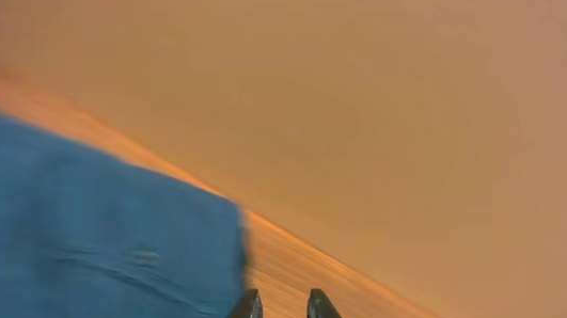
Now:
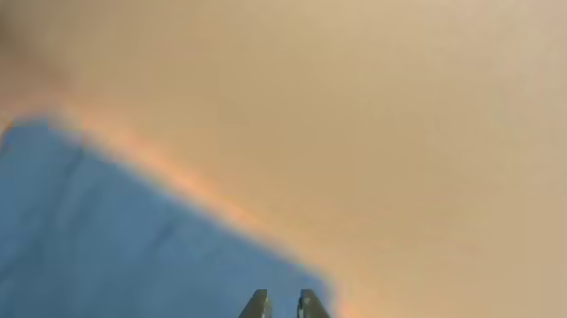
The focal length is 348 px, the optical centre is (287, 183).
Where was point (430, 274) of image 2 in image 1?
[362, 199]
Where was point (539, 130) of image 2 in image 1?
[428, 43]
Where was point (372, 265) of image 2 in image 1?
[307, 199]
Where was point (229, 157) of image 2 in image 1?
[153, 116]
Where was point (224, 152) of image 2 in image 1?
[148, 111]
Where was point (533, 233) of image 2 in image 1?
[444, 144]
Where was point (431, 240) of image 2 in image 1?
[355, 167]
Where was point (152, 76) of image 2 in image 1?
[61, 47]
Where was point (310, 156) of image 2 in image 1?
[226, 103]
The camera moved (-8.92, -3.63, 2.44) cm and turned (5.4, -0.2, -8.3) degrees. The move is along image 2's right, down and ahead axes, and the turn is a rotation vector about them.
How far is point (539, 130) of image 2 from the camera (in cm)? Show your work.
In image 1: (428, 43)
Lens distortion: small
With the camera's turn undone = (428, 43) rotated by (-5.4, 0.2, 8.3) degrees = (441, 101)
Disparity in x = 441 - 539 = -98 px
Pixels from centre = 441 - 287 = 154 px
Depth = (focal length * move right - pixels from centre * move ahead) / disparity = (348 * (-8.92) - 154 * 2.44) / (-98) = (-3104.16 - 375.76) / (-98) = -3479.92 / (-98) = 35.5 cm
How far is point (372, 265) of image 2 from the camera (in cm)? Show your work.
In image 1: (307, 199)
Lens distortion: small
With the camera's turn undone = (307, 199) rotated by (-5.4, 0.2, 8.3) degrees = (303, 235)
Disparity in x = 303 - 372 = -69 px
Pixels from centre = 303 - 287 = 16 px
Depth = (focal length * move right - pixels from centre * move ahead) / disparity = (348 * (-8.92) - 16 * 2.44) / (-69) = (-3104.16 - 39.04) / (-69) = -3143.2 / (-69) = 45.6 cm
